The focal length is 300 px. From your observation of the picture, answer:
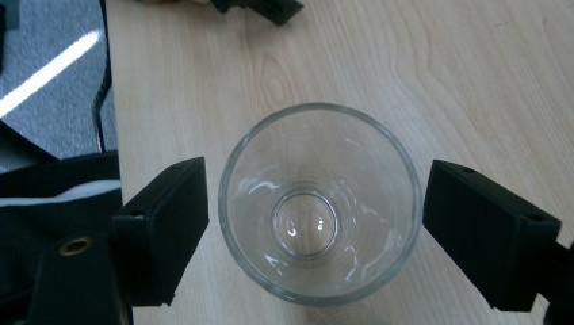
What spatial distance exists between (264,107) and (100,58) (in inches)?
40.62

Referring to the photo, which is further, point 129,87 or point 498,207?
point 129,87

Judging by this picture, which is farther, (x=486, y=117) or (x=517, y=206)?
(x=486, y=117)

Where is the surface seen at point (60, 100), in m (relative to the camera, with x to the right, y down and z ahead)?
(-0.732, -0.198, 0.945)

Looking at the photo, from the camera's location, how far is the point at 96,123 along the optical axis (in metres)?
0.89

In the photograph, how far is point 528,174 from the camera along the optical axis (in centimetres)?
20.3

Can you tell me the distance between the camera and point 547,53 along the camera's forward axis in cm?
23.2

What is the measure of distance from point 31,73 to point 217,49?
3.631 feet

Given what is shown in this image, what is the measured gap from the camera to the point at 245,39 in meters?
0.24

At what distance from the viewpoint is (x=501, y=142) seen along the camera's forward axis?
21.0 centimetres

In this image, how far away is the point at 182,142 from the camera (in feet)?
0.70

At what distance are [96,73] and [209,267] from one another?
1.04m

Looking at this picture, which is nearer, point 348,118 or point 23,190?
point 348,118

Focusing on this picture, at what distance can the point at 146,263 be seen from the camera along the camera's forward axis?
0.07m

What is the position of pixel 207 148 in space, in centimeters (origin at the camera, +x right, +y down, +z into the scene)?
(-5.7, -1.0, 21.3)

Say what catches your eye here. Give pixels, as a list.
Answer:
- upright glass (318,203)

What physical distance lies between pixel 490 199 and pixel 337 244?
0.13 meters

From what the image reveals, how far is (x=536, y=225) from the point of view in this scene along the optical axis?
0.205ft
